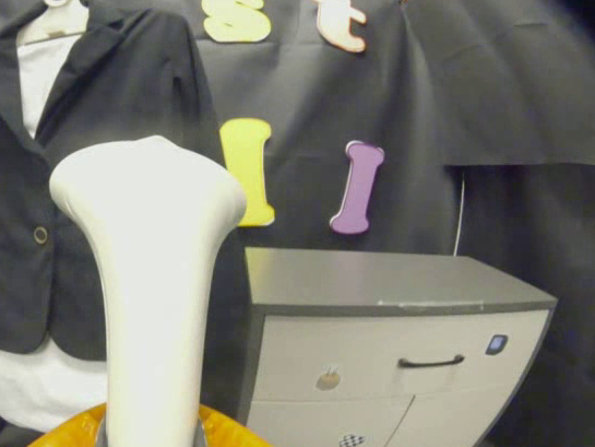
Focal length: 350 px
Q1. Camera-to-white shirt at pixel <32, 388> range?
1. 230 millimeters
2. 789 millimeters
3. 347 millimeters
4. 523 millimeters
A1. 3

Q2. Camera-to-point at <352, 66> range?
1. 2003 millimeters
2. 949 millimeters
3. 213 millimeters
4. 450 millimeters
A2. 2

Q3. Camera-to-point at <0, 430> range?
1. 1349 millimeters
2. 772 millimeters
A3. 2

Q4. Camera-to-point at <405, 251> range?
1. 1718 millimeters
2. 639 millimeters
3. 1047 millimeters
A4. 3

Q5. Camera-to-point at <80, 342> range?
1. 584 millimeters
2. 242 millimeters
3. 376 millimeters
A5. 3

